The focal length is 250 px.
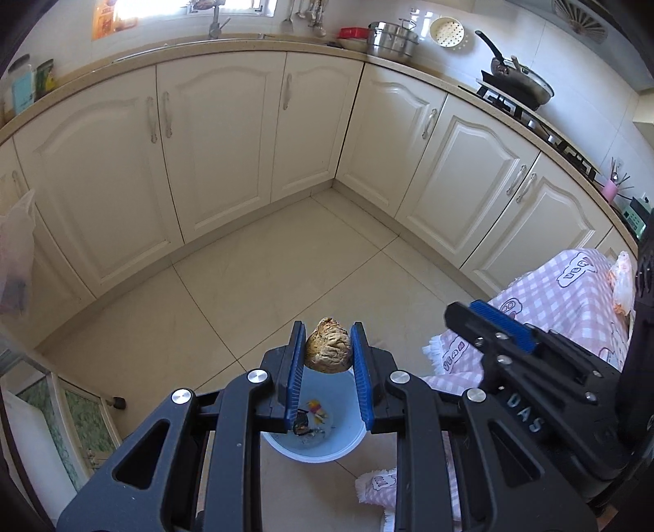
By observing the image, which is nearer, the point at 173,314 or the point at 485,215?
the point at 173,314

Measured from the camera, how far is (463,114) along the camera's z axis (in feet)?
2.303

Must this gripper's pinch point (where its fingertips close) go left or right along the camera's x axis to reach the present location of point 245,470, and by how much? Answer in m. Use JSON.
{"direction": "left", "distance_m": 0.018}

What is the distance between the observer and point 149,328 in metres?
0.702

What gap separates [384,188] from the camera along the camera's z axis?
1.145 meters

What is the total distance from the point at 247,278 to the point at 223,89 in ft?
2.176

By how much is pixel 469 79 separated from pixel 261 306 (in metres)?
1.561

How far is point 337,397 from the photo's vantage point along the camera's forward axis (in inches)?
23.43

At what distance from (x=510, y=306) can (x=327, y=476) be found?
25.42 inches

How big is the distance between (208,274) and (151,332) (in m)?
0.313

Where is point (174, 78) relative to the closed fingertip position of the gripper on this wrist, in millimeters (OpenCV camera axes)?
(-389, -517, 289)

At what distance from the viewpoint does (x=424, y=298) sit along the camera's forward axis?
101.8 centimetres

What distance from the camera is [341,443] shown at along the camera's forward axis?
452 millimetres

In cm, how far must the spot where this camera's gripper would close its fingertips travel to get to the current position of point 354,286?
86.9

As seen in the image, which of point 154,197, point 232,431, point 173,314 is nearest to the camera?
point 232,431

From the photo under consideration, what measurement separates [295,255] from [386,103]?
0.763 meters

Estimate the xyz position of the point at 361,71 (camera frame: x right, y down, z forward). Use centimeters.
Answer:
(15.4, -85.7, 85.6)

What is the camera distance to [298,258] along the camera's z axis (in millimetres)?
1024

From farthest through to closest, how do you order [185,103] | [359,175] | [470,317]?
[359,175] → [185,103] → [470,317]

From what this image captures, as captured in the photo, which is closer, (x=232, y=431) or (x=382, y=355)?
(x=232, y=431)

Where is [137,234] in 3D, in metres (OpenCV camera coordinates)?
(-0.626, -0.108, 0.659)

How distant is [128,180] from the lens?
1.724 feet

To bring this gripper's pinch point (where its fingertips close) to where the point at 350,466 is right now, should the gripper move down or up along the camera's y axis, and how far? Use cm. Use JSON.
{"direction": "down", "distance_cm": 54.4}

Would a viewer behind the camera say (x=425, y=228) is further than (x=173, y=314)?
Yes

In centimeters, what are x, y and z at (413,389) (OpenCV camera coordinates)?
(2.7, 3.8, 6.8)

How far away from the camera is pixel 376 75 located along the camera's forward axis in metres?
0.835

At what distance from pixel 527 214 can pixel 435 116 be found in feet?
1.685
